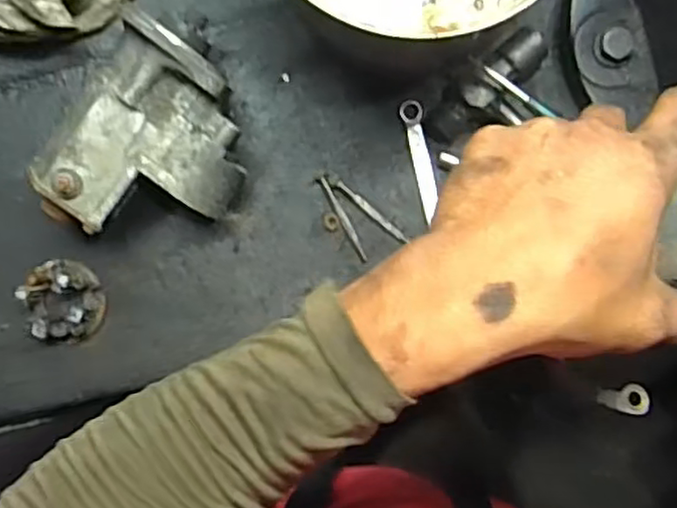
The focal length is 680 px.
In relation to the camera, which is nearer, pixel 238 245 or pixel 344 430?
pixel 344 430

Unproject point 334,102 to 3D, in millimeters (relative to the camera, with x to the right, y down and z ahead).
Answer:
(-4, -130, 582)

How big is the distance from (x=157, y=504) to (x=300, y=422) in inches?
2.51

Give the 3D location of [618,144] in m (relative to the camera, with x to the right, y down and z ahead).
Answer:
(0.106, -0.042, 0.257)

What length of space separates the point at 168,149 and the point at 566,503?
123.5 cm

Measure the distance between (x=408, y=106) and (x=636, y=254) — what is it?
0.344 metres

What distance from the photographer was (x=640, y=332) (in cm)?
26.0

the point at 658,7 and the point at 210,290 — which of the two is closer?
the point at 658,7

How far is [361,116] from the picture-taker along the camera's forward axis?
579 millimetres

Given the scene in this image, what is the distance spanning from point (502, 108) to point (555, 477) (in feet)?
3.516

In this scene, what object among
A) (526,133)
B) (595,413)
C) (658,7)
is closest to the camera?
(526,133)

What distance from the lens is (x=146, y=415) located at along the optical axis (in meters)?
0.269

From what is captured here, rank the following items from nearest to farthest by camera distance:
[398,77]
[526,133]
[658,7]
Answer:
[526,133]
[658,7]
[398,77]

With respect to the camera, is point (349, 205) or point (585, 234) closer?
point (585, 234)

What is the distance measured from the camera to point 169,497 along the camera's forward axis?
25.7 centimetres

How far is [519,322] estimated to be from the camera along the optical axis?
0.239 meters

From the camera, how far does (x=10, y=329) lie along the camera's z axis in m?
0.608

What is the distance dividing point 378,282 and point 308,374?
0.044 m

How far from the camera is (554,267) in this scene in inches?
9.41

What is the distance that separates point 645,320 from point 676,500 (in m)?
1.413

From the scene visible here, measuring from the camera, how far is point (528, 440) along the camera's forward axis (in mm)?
1373

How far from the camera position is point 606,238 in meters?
0.244

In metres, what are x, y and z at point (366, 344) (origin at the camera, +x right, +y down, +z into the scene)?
(0.010, 0.033, 0.246)
